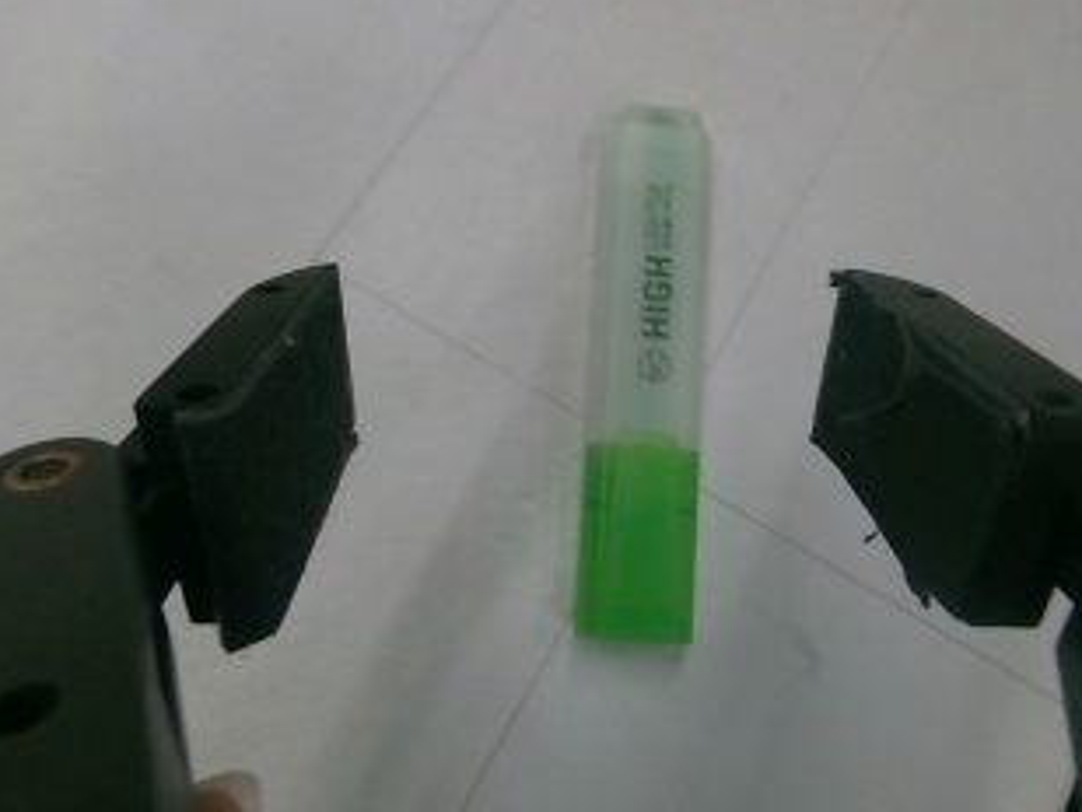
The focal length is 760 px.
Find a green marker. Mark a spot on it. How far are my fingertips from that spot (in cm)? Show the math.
Where the fingertips would meet: at (569, 359), depth ≈ 10.8 cm
Green marker: at (642, 484), depth ≈ 15.8 cm
Ahead = object depth - fingertip depth = 15.8 - 10.8 = 5.0 cm
Right of the fingertips ≈ 1.7 cm
Down from the fingertips ≈ 2.4 cm
Straight-line distance = √(ahead² + right² + down²) = √(5.0² + 1.7² + 2.4²) = 5.8 cm
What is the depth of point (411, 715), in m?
0.156
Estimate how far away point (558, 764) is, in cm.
15.4
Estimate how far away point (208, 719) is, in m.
0.154
